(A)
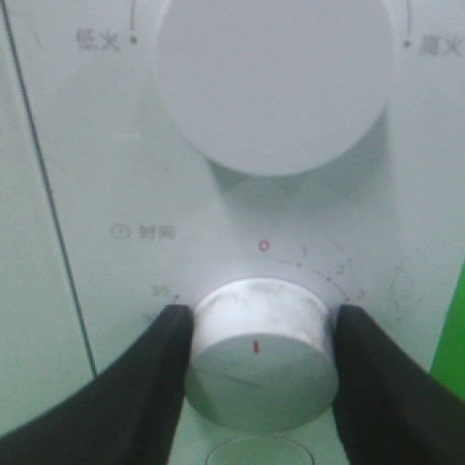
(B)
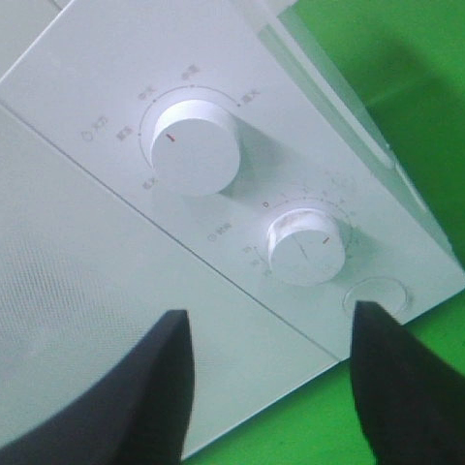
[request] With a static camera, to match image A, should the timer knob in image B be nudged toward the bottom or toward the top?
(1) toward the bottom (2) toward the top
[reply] 1
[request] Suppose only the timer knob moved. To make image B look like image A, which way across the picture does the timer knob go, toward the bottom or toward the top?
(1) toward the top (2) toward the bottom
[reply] 2
